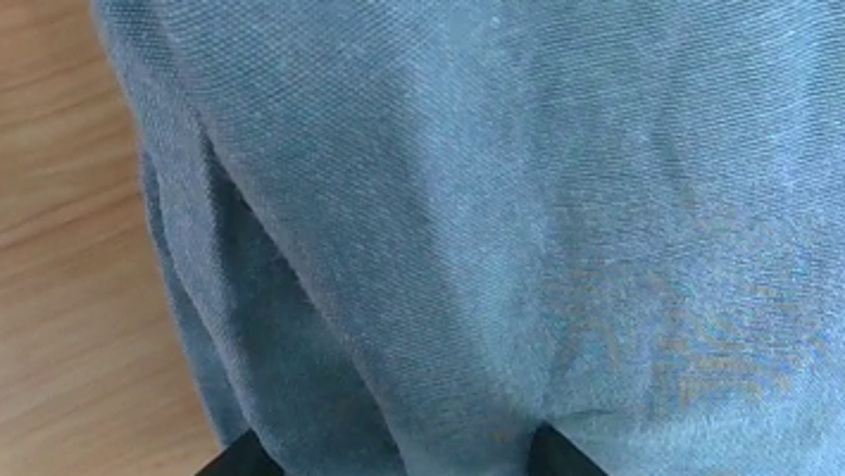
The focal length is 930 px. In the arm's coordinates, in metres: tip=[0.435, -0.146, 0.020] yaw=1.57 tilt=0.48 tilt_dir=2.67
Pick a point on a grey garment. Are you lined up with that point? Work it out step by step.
Grey garment: pixel (674, 103)
Going straight down, the gripper lands at: (401, 450)
Gap right in the image: about 0.039 m
Gap up in the image: about 0.054 m
Image right, in the arm's axes = (cos(yaw), sin(yaw)) = (cos(1.57), sin(1.57)) = (0.001, 1.000)
Image up, in the arm's axes = (-sin(yaw), cos(yaw)) = (-1.000, 0.001)
Move = gap right * image right + gap up * image up = 0.039 * (0.001, 1.000) + 0.054 * (-1.000, 0.001) = (-0.054, 0.039) m
New position = tip + move = (0.435, -0.146) + (-0.054, 0.039) = (0.381, -0.107) m
Distance to move = sqrt((-0.054)^2 + 0.039^2) = 0.067 m
Lined up (within 0.02 m)? 0.067 >= 0.02, so no
